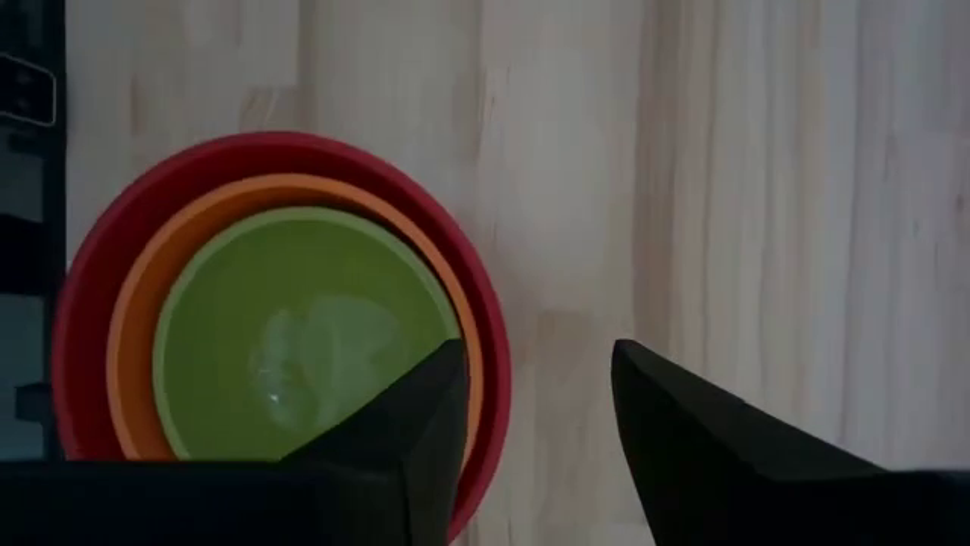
Q1. If the green bowl at (308,311) were slid to the orange bowl at (258,194), which way would it move in the image, down or up?
A1. Up.

Q2. Which lateral direction should the end effector move to get clear of the green bowl at (308,311)?
A2. Right.

Q3. Would you say the claw sits to the left of the orange bowl at (258,194)? Return a boolean.
A3. False

